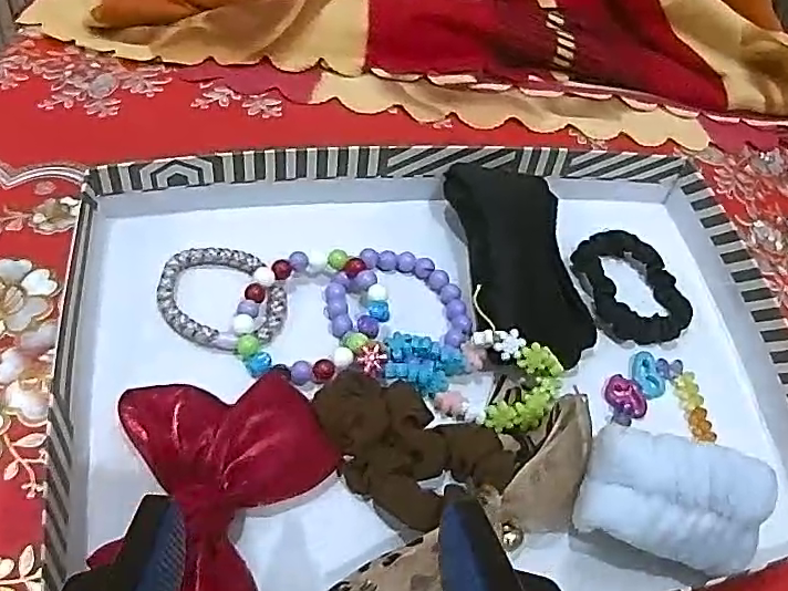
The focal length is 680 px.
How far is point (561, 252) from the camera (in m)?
0.333
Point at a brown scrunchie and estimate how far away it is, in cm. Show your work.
Pixel: (381, 434)
Endpoints: (375, 505), (427, 410)
Span in the image = sqrt((427 - 375)**2 + (505 - 410)**2) = 108 px
Actual span ~ 4.1 cm
Depth = focal length * actual span / span in the image = 680 * 4.1 / 108 = 25.8 cm
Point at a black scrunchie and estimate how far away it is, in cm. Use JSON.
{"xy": [626, 324], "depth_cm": 29.9}
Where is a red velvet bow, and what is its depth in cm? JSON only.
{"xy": [220, 459], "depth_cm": 24.6}
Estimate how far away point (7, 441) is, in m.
0.273
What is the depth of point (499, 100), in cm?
40.2
